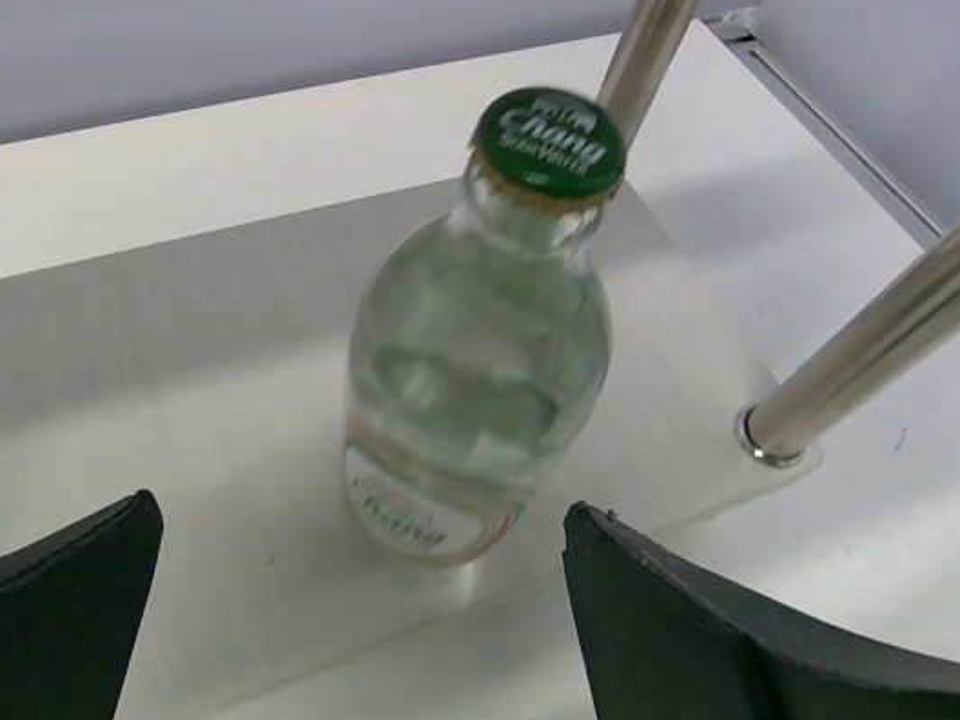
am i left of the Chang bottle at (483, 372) Yes
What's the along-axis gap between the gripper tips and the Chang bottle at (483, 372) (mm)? 31 mm
